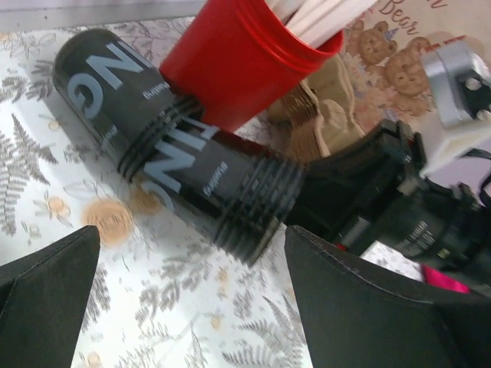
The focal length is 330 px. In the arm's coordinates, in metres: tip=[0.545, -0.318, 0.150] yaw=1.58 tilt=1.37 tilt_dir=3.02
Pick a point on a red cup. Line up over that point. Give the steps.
Red cup: at (238, 61)
Going straight down, the gripper lands at: (100, 277)
Error right in the picture ≈ 0.048 m
Error up in the picture ≈ 0.146 m
Picture right, in the arm's axes = (cos(yaw), sin(yaw)) = (cos(1.58), sin(1.58)) = (-0.009, 1.000)
Picture up, in the arm's axes = (-sin(yaw), cos(yaw)) = (-1.000, -0.009)
Move = error right * picture right + error up * picture up = 0.048 * (-0.009, 1.000) + 0.146 * (-1.000, -0.009) = (-0.146, 0.047) m
Target = tip + move = (0.545, -0.318) + (-0.146, 0.047) = (0.399, -0.271) m
Distance to move = sqrt((-0.146)^2 + 0.047^2) = 0.153 m
Lined up already (within 0.02 m)? 0.153 >= 0.02, so no
